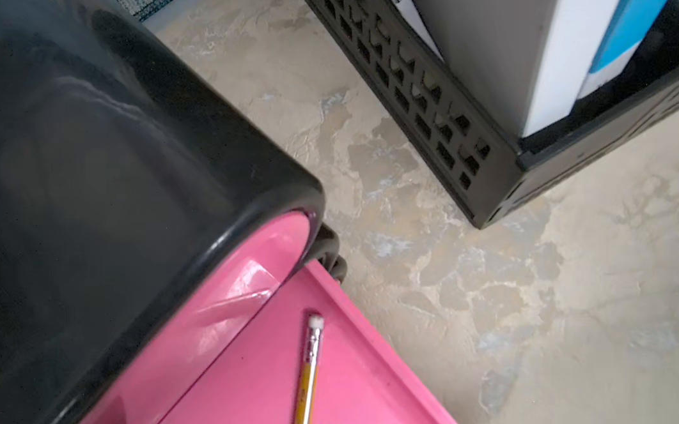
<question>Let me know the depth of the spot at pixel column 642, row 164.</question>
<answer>~0.273 m</answer>
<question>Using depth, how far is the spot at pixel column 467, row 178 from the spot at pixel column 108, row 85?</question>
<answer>~0.198 m</answer>
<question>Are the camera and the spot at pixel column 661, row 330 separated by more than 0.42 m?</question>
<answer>No</answer>
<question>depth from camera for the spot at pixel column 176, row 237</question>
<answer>~0.092 m</answer>
